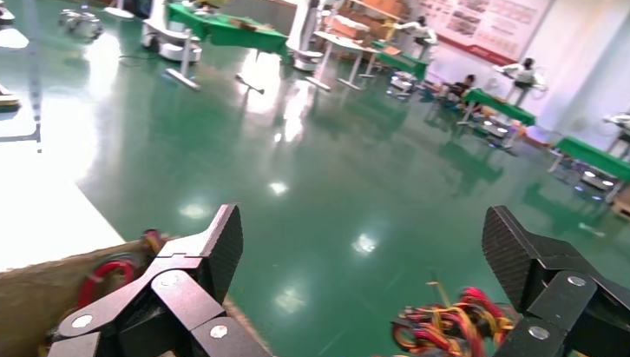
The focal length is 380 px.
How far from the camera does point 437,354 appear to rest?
359 mm

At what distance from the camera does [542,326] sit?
0.249 feet

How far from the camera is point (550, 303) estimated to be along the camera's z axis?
8.3 centimetres

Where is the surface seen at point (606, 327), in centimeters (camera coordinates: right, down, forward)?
(7.0, 3.6, 8.5)

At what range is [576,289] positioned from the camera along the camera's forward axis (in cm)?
8.8

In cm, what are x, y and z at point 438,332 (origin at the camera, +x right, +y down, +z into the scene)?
(13.1, 16.3, 38.7)

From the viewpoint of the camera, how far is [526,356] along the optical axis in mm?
68

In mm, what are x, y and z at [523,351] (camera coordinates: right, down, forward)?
(41, 34, 70)

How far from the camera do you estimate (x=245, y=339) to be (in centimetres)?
7.9

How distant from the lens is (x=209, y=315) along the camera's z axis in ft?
0.283

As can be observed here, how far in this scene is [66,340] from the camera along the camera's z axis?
0.082 metres

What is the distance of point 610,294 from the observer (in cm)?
8.9
